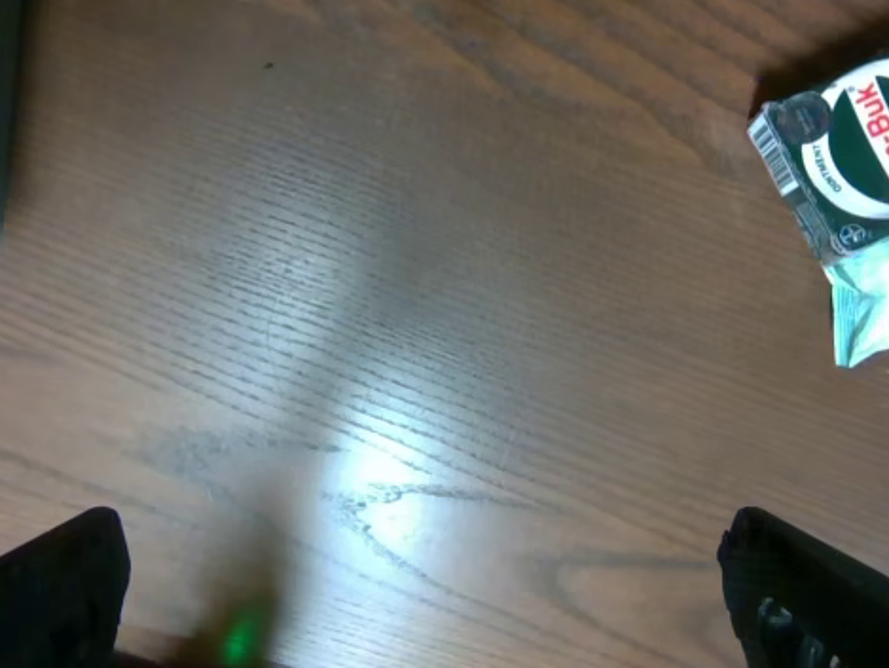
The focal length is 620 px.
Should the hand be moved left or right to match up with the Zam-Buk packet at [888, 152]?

right

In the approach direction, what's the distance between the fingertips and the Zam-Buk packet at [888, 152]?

0.152 meters

